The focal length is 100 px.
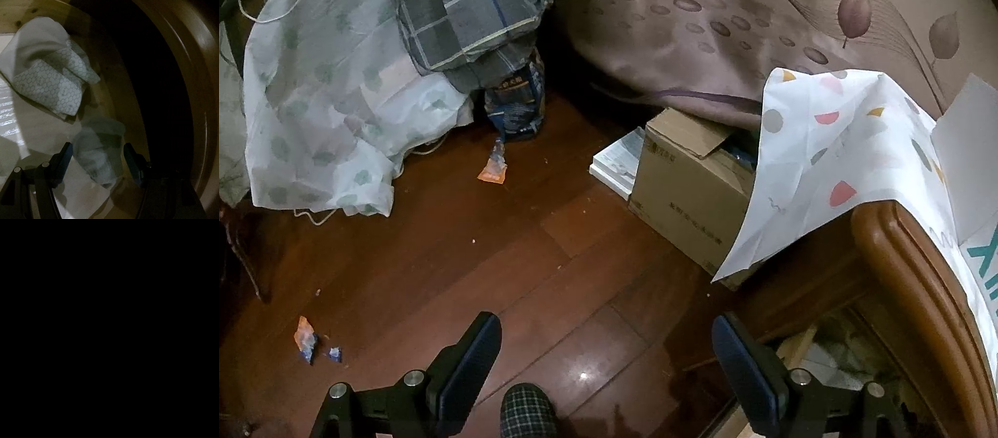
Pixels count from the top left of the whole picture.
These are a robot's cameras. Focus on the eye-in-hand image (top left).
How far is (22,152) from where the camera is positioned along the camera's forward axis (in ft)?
0.202

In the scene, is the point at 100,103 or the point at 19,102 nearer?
the point at 19,102

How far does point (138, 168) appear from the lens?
0.233ft

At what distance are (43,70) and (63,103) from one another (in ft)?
0.132

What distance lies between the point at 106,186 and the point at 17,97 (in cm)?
17.6

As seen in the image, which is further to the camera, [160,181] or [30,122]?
[30,122]

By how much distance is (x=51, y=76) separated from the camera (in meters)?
0.083

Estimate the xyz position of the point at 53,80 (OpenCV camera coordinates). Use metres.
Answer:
(-0.051, -0.028, 0.085)

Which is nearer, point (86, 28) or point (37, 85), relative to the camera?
point (37, 85)

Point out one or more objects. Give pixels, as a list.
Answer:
- crumpled grey underwear (100,151)

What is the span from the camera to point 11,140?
0.055 meters

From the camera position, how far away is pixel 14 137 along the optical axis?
0.059 meters

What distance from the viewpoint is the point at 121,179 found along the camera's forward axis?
17.4cm

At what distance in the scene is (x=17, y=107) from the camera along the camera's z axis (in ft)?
0.221

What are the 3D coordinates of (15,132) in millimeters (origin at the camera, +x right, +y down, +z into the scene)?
(-81, 19, 61)

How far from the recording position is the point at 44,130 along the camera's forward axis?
8.6cm

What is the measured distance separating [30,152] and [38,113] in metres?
0.039

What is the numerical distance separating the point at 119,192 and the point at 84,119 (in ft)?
0.540
